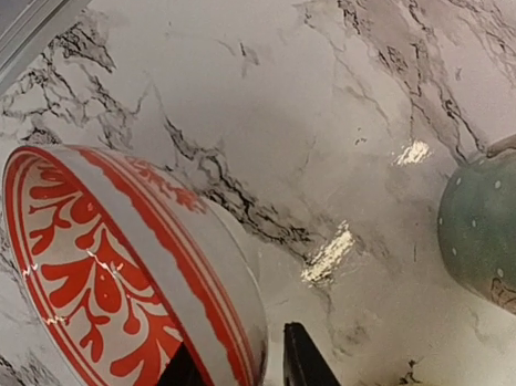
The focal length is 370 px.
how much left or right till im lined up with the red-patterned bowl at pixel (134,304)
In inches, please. left by 1.6
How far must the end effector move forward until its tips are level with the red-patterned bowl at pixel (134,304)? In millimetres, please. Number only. 26
